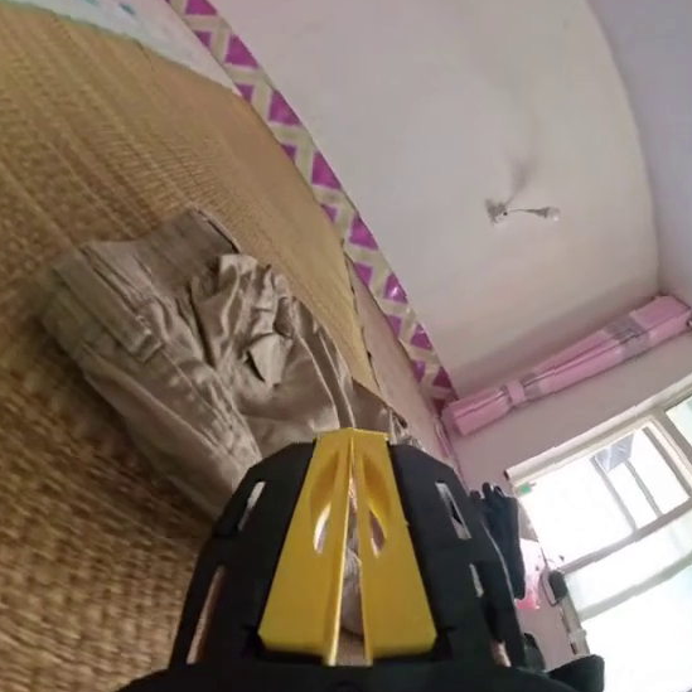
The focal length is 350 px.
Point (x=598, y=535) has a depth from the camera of 2299 millimetres.
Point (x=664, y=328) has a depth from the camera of 2907 millimetres.
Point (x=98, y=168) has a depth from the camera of 407 millimetres.
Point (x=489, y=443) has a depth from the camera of 3317 millimetres.
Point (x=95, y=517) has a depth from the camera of 206 millimetres.
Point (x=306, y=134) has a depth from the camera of 2460 millimetres.
